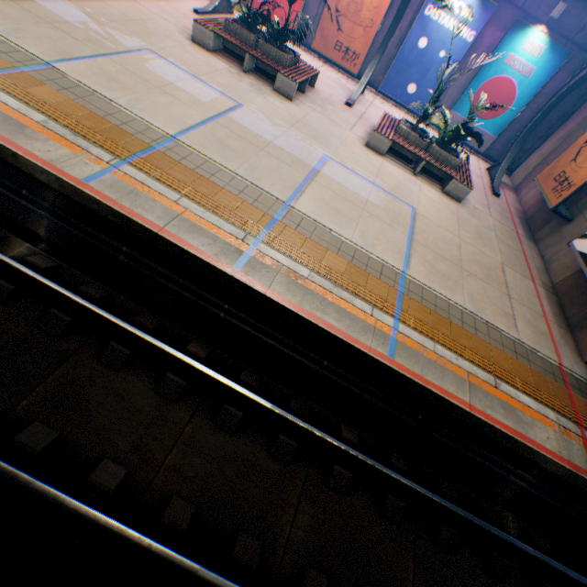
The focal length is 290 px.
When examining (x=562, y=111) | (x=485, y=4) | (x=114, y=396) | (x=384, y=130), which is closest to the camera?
(x=114, y=396)

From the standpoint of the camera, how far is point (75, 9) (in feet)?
26.9

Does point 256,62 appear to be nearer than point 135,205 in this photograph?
No

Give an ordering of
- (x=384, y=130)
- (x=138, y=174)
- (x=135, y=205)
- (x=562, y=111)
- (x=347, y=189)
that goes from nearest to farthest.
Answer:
(x=135, y=205), (x=138, y=174), (x=347, y=189), (x=384, y=130), (x=562, y=111)

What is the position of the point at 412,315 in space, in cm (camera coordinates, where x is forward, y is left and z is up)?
(588, -238, -45)

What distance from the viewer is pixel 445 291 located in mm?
6805

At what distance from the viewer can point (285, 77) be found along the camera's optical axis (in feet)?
31.9

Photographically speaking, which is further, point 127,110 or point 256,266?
point 127,110

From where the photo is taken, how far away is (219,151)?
22.1ft

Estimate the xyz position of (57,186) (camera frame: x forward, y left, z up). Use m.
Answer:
(4.87, 3.92, 1.77)

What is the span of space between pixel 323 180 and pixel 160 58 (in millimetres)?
5957

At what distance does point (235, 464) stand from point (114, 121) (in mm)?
6870

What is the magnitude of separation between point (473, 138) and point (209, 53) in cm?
930

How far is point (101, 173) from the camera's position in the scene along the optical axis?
5059 mm

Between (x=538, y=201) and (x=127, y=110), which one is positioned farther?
(x=538, y=201)

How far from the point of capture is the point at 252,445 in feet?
15.0

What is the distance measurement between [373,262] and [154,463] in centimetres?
534

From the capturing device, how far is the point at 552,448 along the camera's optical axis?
5199mm

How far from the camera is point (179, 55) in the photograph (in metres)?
8.98

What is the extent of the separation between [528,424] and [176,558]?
19.6 feet

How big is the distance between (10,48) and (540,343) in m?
13.5

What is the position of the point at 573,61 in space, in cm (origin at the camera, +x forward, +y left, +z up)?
(1196, -1142, 944)

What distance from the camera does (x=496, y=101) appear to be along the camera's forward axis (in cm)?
1345
